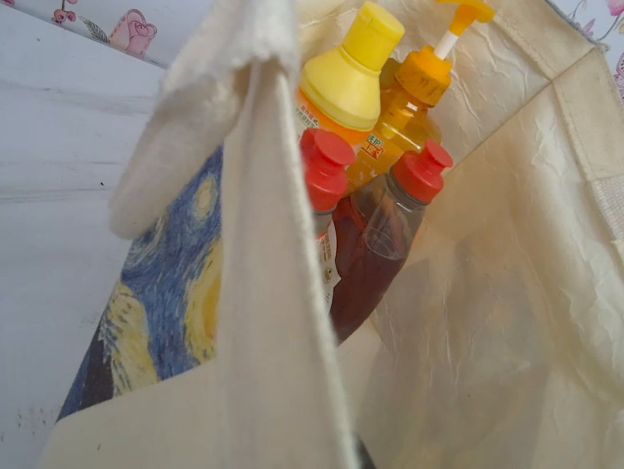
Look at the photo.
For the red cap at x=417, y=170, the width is 3.1 cm.
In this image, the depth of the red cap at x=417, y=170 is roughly 21.7 cm.
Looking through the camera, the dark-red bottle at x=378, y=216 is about 23.2 cm away.
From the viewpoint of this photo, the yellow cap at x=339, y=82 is 21.5 cm away.
